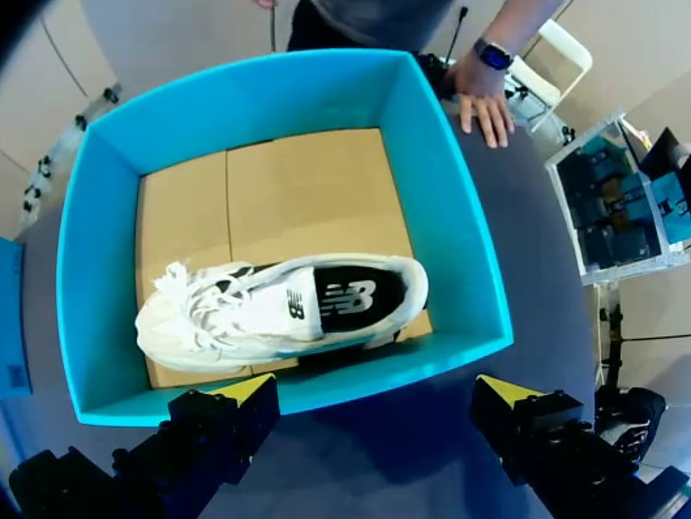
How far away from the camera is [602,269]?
95.6 cm

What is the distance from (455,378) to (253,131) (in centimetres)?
39.6

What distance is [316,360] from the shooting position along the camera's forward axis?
275 millimetres

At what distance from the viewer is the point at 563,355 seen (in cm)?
31.3

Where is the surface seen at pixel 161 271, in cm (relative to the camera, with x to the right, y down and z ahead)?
(-22.9, 1.0, 28.4)

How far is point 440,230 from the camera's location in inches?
9.78

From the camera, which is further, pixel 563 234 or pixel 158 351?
pixel 563 234

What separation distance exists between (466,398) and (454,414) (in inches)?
0.98

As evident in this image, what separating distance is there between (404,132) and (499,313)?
21.7cm

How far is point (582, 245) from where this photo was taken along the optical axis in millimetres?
1118

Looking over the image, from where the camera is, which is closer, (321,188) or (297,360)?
(297,360)

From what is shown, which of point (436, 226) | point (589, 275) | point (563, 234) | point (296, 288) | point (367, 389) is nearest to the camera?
point (367, 389)

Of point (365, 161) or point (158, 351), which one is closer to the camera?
point (158, 351)

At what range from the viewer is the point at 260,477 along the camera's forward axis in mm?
240

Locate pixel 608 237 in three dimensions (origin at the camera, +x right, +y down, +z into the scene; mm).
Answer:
(1306, -145, 905)

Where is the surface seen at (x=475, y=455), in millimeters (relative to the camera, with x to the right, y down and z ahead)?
(167, 262, 267)

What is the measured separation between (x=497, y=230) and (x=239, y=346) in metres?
0.352

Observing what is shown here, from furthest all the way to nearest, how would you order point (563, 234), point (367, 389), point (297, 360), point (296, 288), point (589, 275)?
point (589, 275)
point (563, 234)
point (297, 360)
point (296, 288)
point (367, 389)

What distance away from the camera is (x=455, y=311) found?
0.787 feet

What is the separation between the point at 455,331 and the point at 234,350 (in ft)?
0.656

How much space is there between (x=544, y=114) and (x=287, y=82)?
1.729 metres

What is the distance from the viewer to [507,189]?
0.367m

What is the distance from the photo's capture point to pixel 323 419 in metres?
0.268
